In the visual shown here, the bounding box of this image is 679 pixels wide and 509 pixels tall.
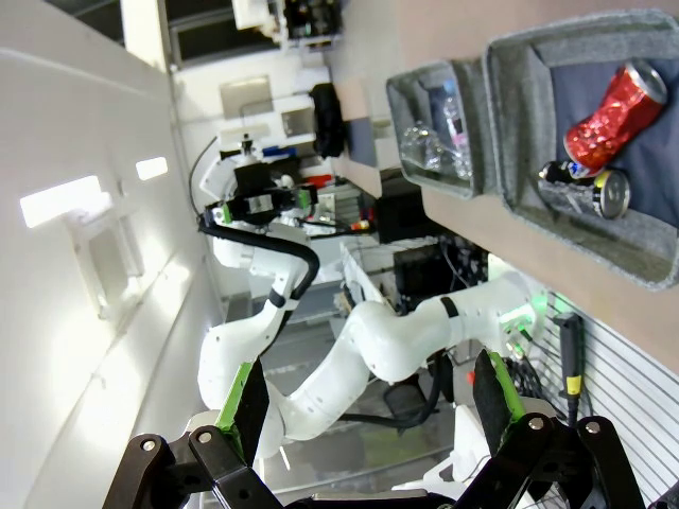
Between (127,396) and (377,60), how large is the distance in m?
3.58

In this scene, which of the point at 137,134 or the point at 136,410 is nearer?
the point at 136,410

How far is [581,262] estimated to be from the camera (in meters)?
0.43

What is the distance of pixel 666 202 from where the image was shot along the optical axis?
272 millimetres

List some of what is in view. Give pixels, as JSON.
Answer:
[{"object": "bottle", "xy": [457, 116]}]

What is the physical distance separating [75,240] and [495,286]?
2515 mm

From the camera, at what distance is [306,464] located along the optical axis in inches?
133.90

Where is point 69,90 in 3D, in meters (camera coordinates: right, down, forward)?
(-2.040, -1.308, 2.255)

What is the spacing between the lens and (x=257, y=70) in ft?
17.61

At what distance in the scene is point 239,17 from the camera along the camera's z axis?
14.024 ft

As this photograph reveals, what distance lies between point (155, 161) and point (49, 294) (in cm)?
275.7

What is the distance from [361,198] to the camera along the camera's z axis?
2.13 meters

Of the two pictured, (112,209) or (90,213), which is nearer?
(90,213)

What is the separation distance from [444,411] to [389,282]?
65.18 inches

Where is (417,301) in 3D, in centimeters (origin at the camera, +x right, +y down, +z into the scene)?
(59.4, 29.2, 287.2)

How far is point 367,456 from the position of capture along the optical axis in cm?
343.4

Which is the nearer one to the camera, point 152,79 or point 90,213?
point 90,213

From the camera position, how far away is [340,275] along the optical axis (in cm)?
300.9
